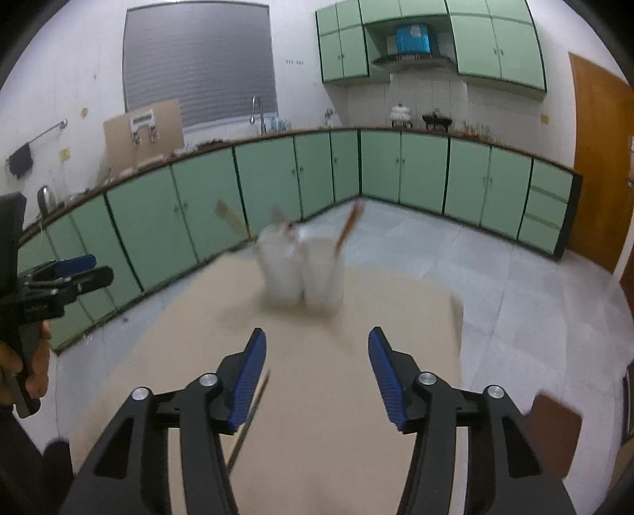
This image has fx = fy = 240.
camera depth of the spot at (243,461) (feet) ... 0.7
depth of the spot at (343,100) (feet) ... 8.2
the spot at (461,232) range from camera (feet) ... 5.8
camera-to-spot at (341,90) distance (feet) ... 8.0
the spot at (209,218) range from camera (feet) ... 4.8
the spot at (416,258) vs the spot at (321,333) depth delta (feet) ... 3.6
